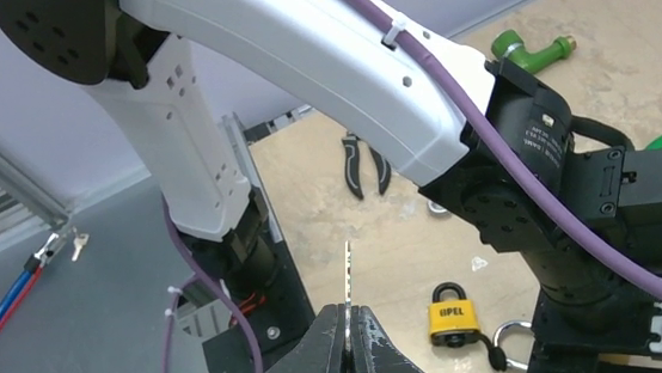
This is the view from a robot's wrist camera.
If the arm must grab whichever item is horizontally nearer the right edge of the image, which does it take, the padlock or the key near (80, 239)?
The padlock
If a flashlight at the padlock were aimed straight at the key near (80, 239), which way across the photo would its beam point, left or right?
Left
